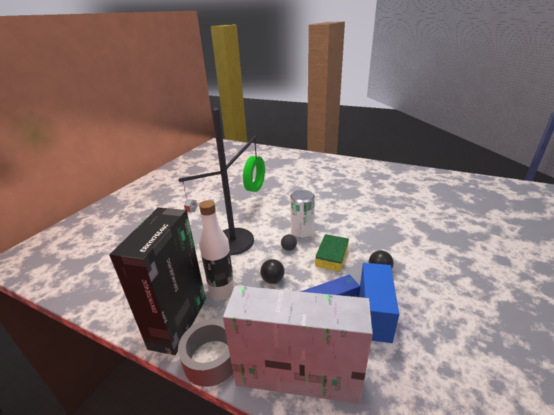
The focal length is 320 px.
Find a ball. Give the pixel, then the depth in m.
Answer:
(289, 242), 0.825 m

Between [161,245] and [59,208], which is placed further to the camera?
[59,208]

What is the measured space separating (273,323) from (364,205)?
26.43 inches

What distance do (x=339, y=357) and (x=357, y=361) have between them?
26mm

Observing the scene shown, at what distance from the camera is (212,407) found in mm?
1212

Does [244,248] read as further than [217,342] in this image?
Yes

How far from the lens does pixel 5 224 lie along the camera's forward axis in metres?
0.885

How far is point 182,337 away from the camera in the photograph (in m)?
0.577

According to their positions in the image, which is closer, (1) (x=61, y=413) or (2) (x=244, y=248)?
(2) (x=244, y=248)

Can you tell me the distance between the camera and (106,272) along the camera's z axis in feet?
2.647

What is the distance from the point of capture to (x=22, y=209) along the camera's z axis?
917 millimetres

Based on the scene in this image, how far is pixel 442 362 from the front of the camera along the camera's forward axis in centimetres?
57.0

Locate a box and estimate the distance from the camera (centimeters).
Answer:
(299, 342), 45.8 centimeters

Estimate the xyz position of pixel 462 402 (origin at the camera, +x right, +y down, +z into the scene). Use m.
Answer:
(0.296, 0.310, 0.511)

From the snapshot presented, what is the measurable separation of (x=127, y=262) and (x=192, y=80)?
3.779ft

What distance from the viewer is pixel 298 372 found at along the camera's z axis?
0.497 metres

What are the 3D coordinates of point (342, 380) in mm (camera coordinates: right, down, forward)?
(100, 264, 489)

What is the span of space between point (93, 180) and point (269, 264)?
748 mm

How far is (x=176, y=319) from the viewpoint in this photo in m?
0.593
